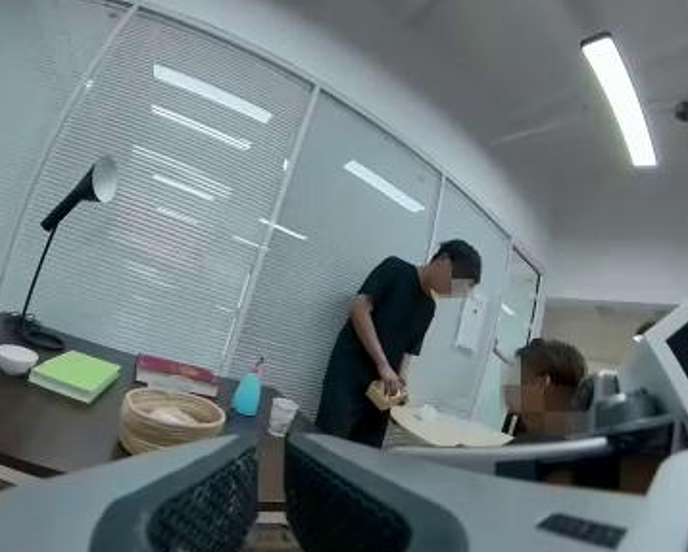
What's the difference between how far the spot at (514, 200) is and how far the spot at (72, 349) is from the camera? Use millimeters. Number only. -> 2172
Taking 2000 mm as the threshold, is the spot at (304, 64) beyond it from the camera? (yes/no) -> no
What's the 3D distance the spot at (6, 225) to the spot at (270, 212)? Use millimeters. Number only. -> 1188
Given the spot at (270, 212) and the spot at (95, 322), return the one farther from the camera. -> spot at (270, 212)
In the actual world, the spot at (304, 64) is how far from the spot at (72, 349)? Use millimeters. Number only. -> 1840
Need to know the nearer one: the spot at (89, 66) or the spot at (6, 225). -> spot at (6, 225)
